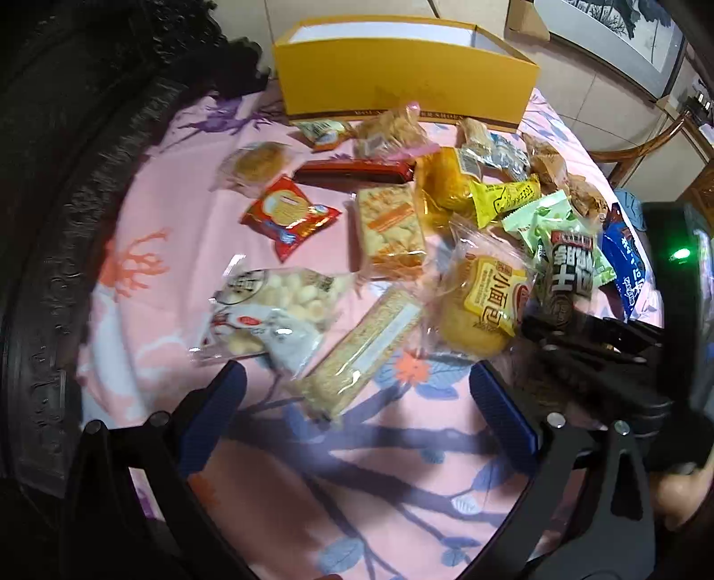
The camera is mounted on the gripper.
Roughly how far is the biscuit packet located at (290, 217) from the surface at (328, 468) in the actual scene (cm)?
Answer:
It comes to 19.6 centimetres.
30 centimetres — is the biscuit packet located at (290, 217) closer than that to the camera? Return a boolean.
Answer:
true
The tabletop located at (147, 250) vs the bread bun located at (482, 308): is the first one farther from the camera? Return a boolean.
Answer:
true
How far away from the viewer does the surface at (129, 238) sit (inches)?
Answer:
Approximately 9.2 inches.
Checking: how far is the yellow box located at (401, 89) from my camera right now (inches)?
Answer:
It's roughly 10.5 inches from the lens.
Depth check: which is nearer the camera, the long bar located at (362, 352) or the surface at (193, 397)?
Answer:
The surface at (193, 397), by the look of it.
